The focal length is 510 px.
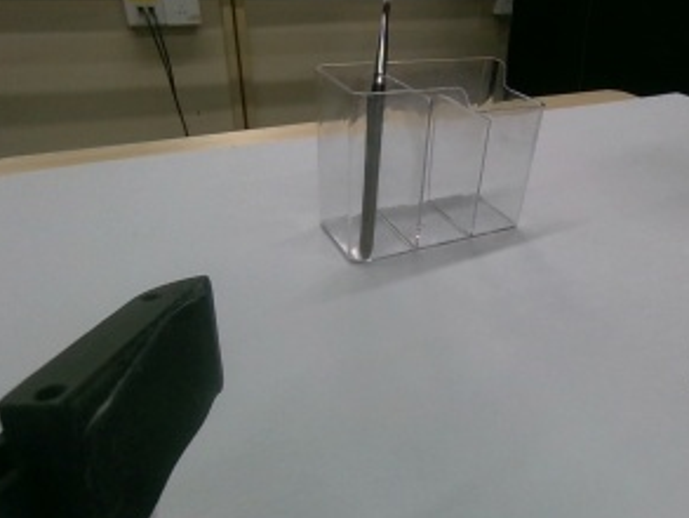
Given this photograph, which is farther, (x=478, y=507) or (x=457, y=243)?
(x=457, y=243)

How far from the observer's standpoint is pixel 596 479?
182 millimetres

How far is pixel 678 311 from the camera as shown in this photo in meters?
0.264

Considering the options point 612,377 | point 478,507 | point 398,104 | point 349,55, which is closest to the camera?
point 478,507

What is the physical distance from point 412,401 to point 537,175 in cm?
27.4

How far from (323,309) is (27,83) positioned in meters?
1.324

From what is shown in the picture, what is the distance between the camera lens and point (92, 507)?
0.061m

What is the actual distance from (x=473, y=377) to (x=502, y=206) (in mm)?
137

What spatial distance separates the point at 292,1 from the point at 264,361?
1446mm

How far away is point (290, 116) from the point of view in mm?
1621

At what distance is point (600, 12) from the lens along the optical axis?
1.353 meters

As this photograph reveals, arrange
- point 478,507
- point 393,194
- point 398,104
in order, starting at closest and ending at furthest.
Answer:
point 478,507
point 398,104
point 393,194

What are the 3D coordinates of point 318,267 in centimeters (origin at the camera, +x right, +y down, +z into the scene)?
(-1.4, 0.5, 30.1)

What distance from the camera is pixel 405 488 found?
0.598ft

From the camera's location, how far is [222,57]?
144.3cm

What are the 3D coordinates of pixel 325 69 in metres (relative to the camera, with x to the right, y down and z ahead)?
(-0.010, -0.107, 0.290)

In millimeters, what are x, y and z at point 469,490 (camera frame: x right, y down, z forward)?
(45, 85, 181)

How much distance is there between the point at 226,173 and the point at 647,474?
34.0 cm

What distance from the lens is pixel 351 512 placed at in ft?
0.577

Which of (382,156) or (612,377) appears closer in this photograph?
(612,377)

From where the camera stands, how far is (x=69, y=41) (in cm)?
127.8

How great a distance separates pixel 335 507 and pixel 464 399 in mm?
72

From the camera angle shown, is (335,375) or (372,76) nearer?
(335,375)
